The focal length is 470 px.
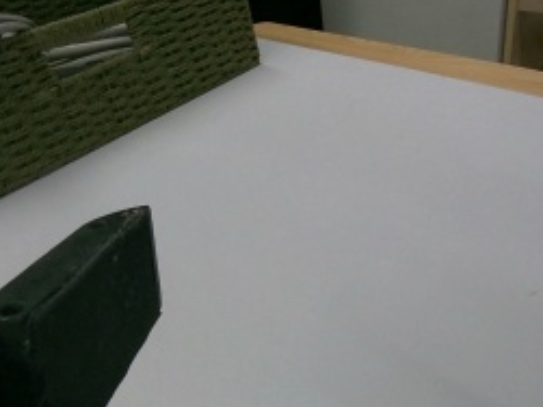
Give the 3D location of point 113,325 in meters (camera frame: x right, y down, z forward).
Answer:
(-0.025, 0.020, 0.079)

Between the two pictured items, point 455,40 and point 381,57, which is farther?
point 455,40

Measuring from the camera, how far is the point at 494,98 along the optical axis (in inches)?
16.55

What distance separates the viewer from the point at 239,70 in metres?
0.57

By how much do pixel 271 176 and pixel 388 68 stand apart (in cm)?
21.9

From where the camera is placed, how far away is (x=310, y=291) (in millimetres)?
289

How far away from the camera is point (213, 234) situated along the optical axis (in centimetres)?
35.0

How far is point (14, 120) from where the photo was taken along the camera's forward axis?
1.425 feet

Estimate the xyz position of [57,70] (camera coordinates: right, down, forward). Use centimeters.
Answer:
(-19.3, -12.2, 45.1)

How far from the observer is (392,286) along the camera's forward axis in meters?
0.28

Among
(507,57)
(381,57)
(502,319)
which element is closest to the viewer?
(502,319)

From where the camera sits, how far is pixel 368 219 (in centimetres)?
32.8

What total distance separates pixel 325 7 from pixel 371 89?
142.2 cm

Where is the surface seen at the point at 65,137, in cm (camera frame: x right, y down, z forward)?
(-19.1, -6.2, 46.7)

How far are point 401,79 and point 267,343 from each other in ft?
1.10

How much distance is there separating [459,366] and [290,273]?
117 mm

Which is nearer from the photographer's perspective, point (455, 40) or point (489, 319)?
point (489, 319)

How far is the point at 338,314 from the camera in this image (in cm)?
27.0

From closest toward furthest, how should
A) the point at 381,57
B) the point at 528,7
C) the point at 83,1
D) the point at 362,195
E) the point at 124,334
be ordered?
the point at 124,334, the point at 362,195, the point at 381,57, the point at 83,1, the point at 528,7

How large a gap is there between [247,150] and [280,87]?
0.412 ft

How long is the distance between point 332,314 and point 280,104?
10.96 inches

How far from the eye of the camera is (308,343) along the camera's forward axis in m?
0.26

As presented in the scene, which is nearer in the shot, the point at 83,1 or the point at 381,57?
the point at 381,57
